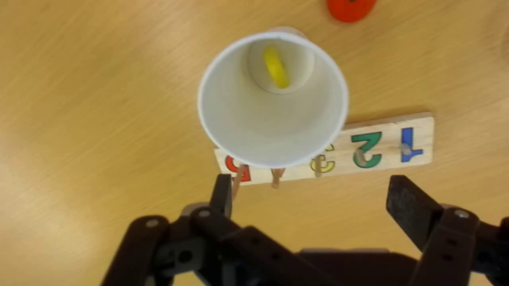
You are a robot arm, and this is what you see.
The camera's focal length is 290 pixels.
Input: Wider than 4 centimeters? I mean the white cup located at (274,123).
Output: yes
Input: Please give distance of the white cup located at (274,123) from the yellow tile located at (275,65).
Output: 5.3 centimeters
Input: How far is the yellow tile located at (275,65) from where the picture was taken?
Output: 24.5 centimeters
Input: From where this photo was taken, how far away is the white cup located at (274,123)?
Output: 22.9 centimeters
